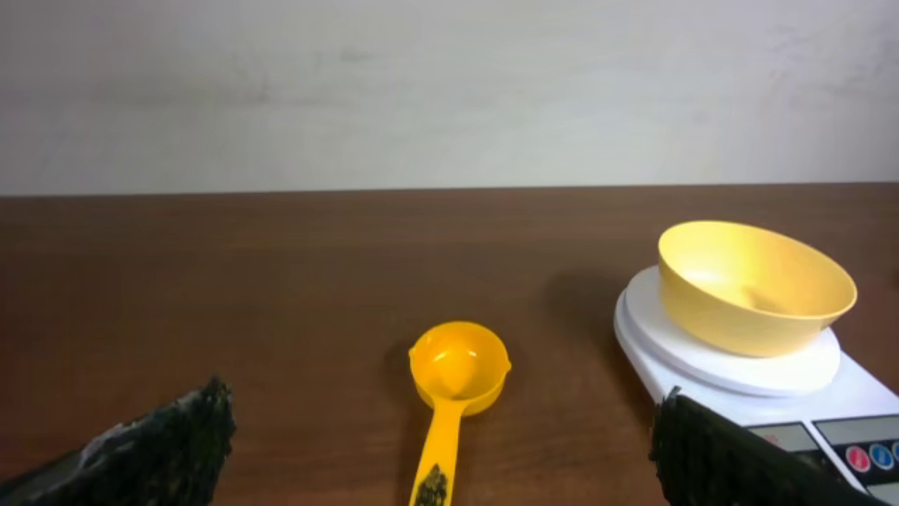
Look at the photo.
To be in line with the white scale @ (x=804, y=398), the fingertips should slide 23.0 cm right.
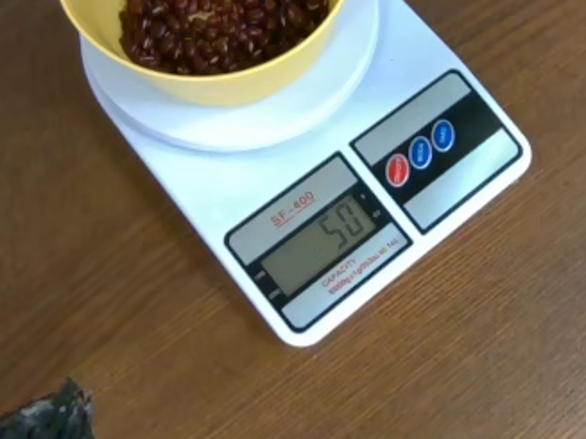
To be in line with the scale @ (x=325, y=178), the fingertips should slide 2.1 cm left.
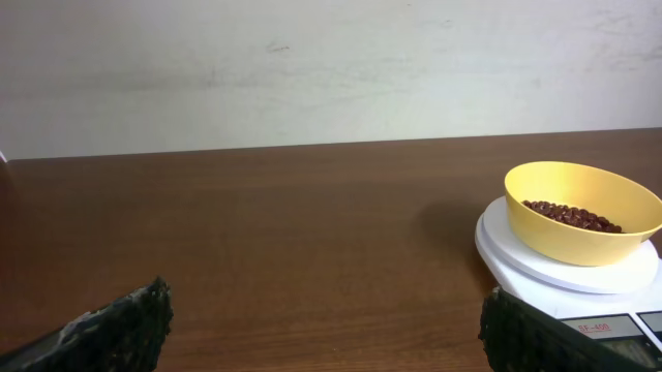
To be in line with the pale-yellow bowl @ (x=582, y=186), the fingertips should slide 25.9 cm right.
